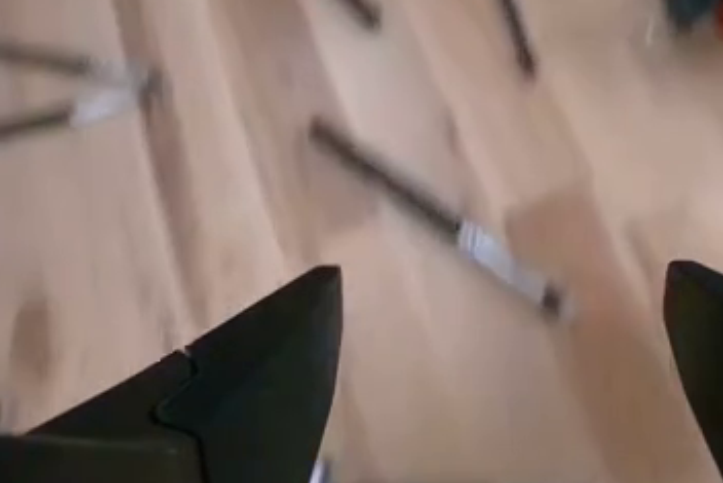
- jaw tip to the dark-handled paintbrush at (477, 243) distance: 15.9 centimeters.
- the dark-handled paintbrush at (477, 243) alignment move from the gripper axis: 0.1 centimeters left, then 6.5 centimeters down.
